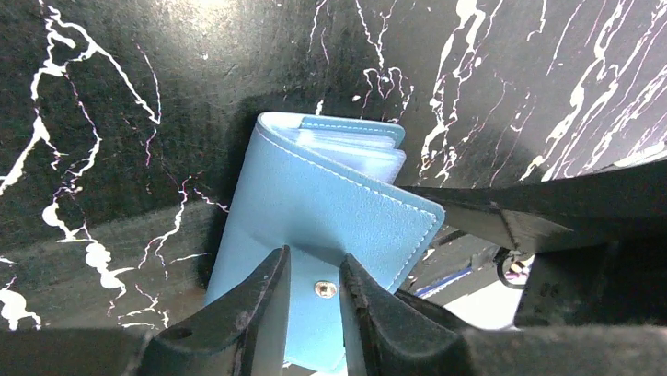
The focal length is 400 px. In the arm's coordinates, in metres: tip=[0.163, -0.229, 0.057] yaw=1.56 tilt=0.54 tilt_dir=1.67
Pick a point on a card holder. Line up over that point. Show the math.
Card holder: at (318, 202)
Spot straight below the gripper: (311, 252)
Error right in the image ≈ 0.007 m
Error up in the image ≈ 0.020 m
Image right, in the arm's axes = (cos(yaw), sin(yaw)) = (cos(1.56), sin(1.56)) = (0.011, 1.000)
Image up, in the arm's axes = (-sin(yaw), cos(yaw)) = (-1.000, 0.011)
Move = error right * image right + error up * image up = 0.007 * (0.011, 1.000) + 0.020 * (-1.000, 0.011) = (-0.020, 0.007) m
New position = tip + move = (0.163, -0.229) + (-0.020, 0.007) = (0.143, -0.222) m
Distance to move = sqrt((-0.020)^2 + 0.007^2) = 0.021 m
Lined up before the move (within 0.02 m)? 0.021 >= 0.02, so no
